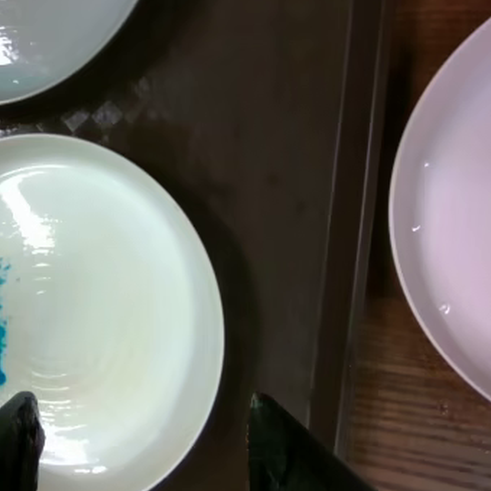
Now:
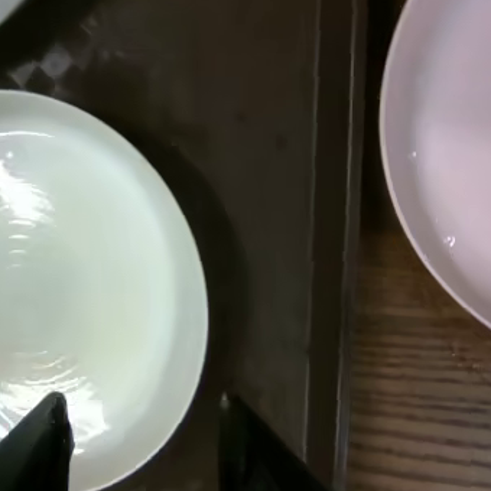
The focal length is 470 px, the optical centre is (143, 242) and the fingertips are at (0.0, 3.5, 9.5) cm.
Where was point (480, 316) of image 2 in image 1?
[470, 380]
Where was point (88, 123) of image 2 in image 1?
[132, 171]
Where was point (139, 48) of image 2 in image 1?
[183, 113]
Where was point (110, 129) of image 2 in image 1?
[151, 179]
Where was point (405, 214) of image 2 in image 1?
[406, 280]
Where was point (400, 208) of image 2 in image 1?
[402, 274]
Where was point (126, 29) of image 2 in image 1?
[173, 96]
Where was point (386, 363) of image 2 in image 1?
[381, 416]
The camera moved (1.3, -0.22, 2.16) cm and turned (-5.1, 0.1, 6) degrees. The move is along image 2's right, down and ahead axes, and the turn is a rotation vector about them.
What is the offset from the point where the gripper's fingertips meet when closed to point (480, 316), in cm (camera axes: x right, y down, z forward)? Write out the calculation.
In image 1: (470, 380)
Lens distortion: small
Corrected for the turn = (470, 380) rotated by (5.1, -0.1, -6) degrees = (473, 302)
Parallax in y = 302 - 316 = -14 px
Pixels from centre = 302 - 242 = 60 px
Depth = (focal length · move down - pixels from centre · move ahead) / parallax = (470 · (-0.22) - 60 · 2.16) / (-14) = (-103.4 - 129.6) / (-14) = -233 / (-14) = 16.6 cm
Right of the camera ≈ 12.1 cm
Down from the camera ≈ 2.7 cm
From the fingertips = (right, down, depth) - fingertips = (12.1, 2.7, 16.6) - (0.0, 3.5, 9.5) = (12.1, -0.8, 7.1) cm
If I closed now, would that point be between the fingertips? no
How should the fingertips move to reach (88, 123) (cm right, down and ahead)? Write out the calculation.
In image 1: (132, 171)
Lens distortion: small
Corrected for the turn = (132, 171) rotated by (5.1, -0.1, -6) degrees = (121, 129)
Parallax in x = 121 - 88 = 33 px
Pixels from centre = 121 - 143 = -22 px
Depth = (focal length · move right - pixels from centre · move ahead) / parallax = (470 · 1.3 - (-22) · 2.16) / 33 = (611 - (-47.52)) / 33 = 658.52 / 33 = 20.0 cm
Right of the camera = (x - centre x) · depth / focal length = (88 - 143) · 20.0 / 470 = -2.3 cm
Down from the camera = (y - centre y) · depth / focal length = (123 - 242) · 20.0 / 470 = -5.1 cm
From the fingertips = (right, down, depth) - fingertips = (-2.3, -5.1, 20.0) - (0.0, 3.5, 9.5) = (-2.3, -8.6, 10.5) cm
If I closed now, would that point be between the fingertips? no
